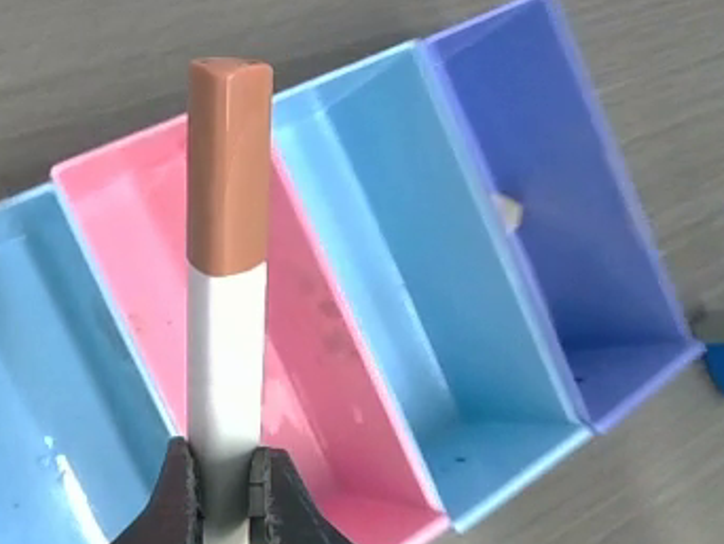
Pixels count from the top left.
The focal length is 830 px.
Between the surface at (640, 223) and the surface at (216, 375), which is at greater depth?
Answer: The surface at (640, 223)
Say which is nearer to the lens: the surface at (115, 89) or the surface at (650, 60).
Answer: The surface at (115, 89)
The surface at (526, 430) closer than 0.21 metres to the lens? Yes or no?
Answer: No
depth of the surface at (102, 185)
Answer: ~0.317 metres
